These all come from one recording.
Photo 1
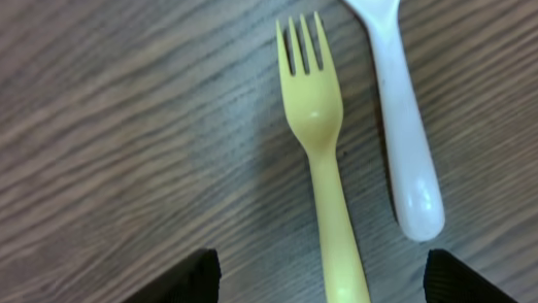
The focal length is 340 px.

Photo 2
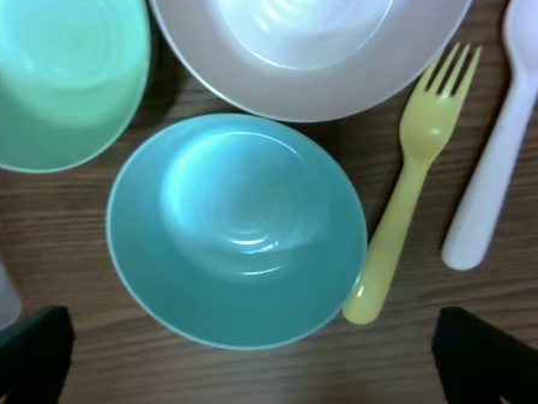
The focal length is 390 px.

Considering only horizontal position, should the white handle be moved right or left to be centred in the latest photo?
Left
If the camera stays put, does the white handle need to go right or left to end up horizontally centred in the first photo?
Left
